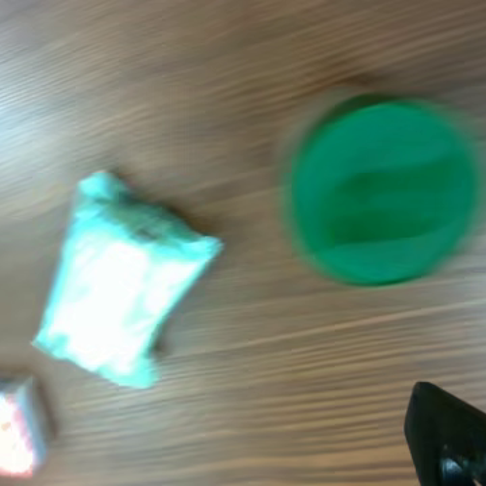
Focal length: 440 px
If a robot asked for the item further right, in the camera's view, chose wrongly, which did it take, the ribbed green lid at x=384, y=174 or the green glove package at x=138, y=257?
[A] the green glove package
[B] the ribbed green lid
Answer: A
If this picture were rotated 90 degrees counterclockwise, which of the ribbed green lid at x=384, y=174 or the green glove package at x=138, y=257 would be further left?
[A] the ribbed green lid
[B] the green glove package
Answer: A
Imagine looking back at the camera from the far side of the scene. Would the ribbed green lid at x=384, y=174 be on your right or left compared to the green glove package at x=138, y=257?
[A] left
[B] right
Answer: A
